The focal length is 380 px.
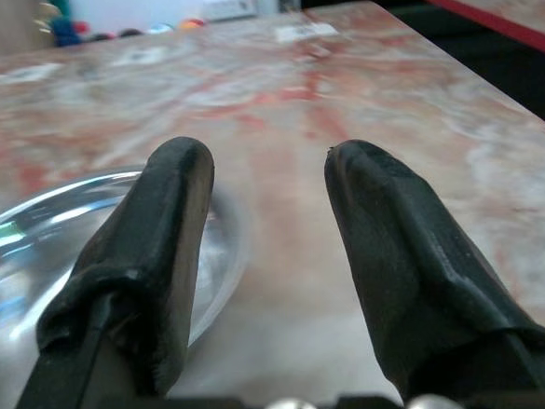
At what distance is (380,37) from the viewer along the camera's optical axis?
2.009 ft

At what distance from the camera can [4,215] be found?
175 mm

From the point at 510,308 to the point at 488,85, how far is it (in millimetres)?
409

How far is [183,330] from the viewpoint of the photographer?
6.8 centimetres

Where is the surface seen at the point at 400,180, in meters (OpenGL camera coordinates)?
(0.024, 0.004, -0.071)

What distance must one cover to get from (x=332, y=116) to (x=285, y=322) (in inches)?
9.80

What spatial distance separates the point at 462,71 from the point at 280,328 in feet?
1.312

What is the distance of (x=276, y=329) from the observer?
18.0 centimetres

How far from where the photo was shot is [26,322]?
173 millimetres

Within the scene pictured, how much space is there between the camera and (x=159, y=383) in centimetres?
6.7

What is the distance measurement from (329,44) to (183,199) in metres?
0.615

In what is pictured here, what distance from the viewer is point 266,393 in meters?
0.155

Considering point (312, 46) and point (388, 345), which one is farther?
point (312, 46)

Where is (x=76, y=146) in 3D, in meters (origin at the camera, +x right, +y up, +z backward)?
(-0.211, 0.062, -0.398)

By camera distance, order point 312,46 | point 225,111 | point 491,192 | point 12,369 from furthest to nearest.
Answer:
point 312,46
point 225,111
point 491,192
point 12,369

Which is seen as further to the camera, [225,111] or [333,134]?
[225,111]

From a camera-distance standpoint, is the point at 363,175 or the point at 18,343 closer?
the point at 363,175

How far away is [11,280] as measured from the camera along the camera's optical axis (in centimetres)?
17.4

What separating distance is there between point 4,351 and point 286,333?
127 mm

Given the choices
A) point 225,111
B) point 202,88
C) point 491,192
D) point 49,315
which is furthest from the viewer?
point 202,88

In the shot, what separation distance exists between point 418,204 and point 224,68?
56.0 cm

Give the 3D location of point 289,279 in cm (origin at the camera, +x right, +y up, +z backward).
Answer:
(0.9, -4.1, -20.4)

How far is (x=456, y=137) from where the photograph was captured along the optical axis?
0.315 m
